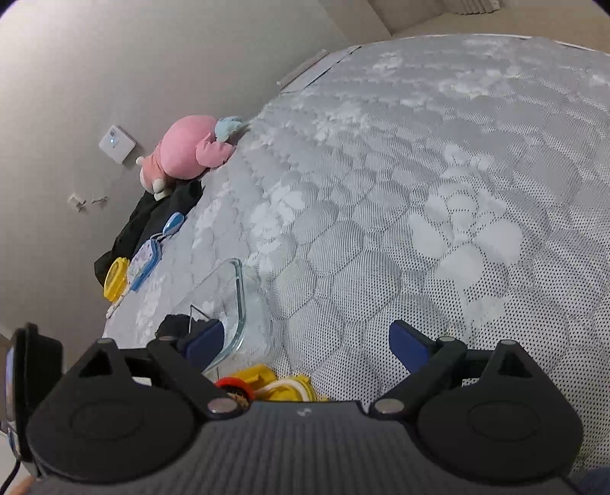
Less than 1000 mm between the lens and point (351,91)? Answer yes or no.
yes
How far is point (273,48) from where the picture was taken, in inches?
38.6 in
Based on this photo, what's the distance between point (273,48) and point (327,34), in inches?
10.2 in
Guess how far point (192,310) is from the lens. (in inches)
17.2 in
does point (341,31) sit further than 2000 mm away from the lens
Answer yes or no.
no
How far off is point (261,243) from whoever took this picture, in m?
0.421 m
